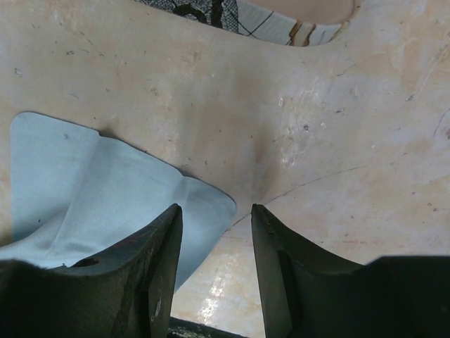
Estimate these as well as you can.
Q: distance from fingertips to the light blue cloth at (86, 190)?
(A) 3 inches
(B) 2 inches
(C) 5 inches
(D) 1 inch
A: A
